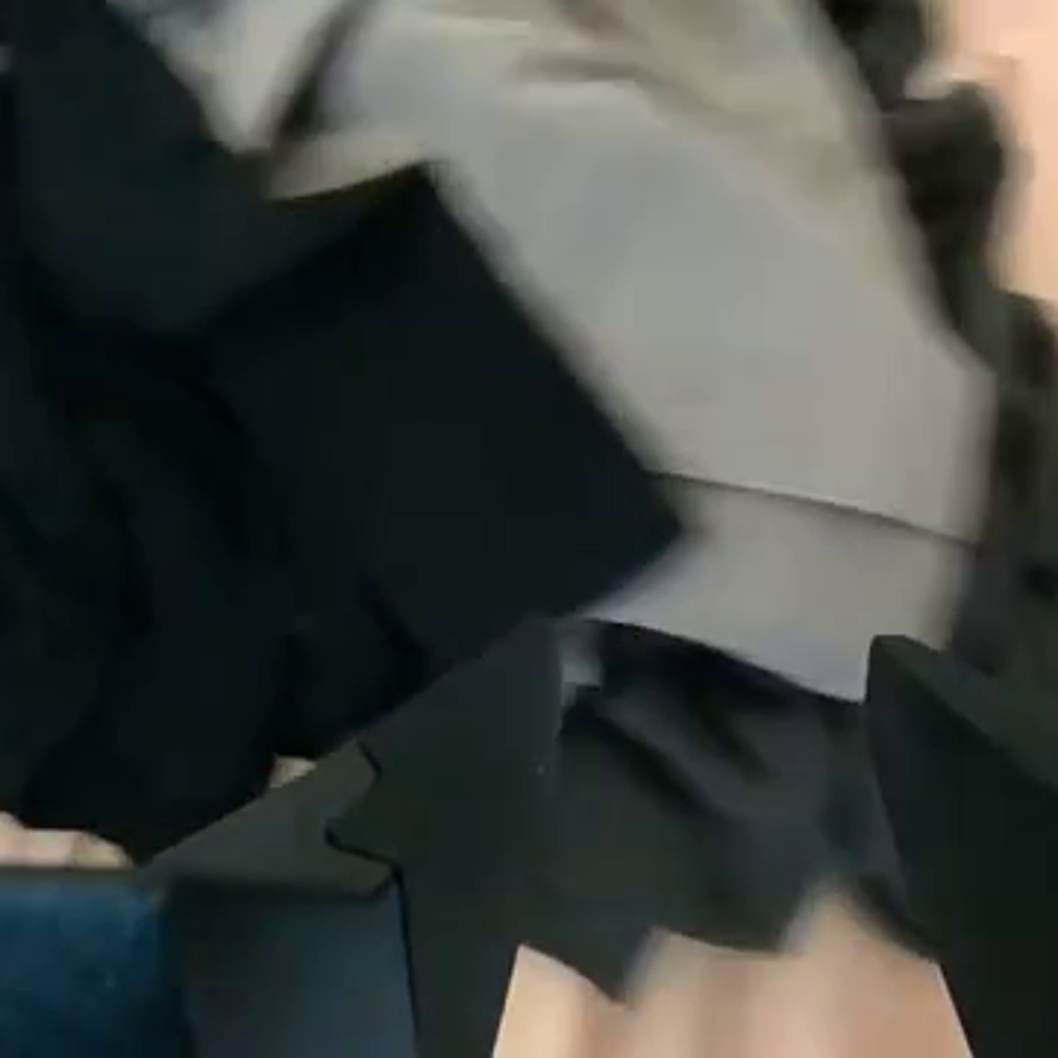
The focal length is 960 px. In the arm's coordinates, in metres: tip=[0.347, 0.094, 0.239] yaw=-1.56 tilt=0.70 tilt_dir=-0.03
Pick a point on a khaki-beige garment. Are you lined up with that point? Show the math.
Khaki-beige garment: pixel (683, 324)
Where the gripper would land if lowered vertically: (628, 808)
Error right in the image ≈ 0.005 m
Error up in the image ≈ 0.086 m
Image right, in the arm's axes = (cos(yaw), sin(yaw)) = (cos(-1.56), sin(-1.56)) = (0.011, -1.000)
Image up, in the arm's axes = (-sin(yaw), cos(yaw)) = (1.000, 0.011)
Move = error right * image right + error up * image up = 0.005 * (0.011, -1.000) + 0.086 * (1.000, 0.011) = (0.086, -0.004) m
Target = tip + move = (0.347, 0.094) + (0.086, -0.004) = (0.433, 0.090) m
Length of the move = sqrt(0.086^2 + (-0.004)^2) = 0.086 m
Lined up (within 0.02 m)? 0.086 >= 0.02, so no
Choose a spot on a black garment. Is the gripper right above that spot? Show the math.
Black garment: pixel (186, 504)
Where the gripper would land if lowered vertically: (628, 808)
Error right in the image ≈ -0.132 m
Error up in the image ≈ 0.083 m
Image right, in the arm's axes = (cos(yaw), sin(yaw)) = (cos(-1.56), sin(-1.56)) = (0.011, -1.000)
Image up, in the arm's axes = (-sin(yaw), cos(yaw)) = (1.000, 0.011)
Move = error right * image right + error up * image up = -0.132 * (0.011, -1.000) + 0.083 * (1.000, 0.011) = (0.082, 0.133) m
Target = tip + move = (0.347, 0.094) + (0.082, 0.133) = (0.429, 0.227) m
Length of the move = sqrt(0.082^2 + 0.133^2) = 0.156 m
Lined up (within 0.02 m)? 0.156 >= 0.02, so no
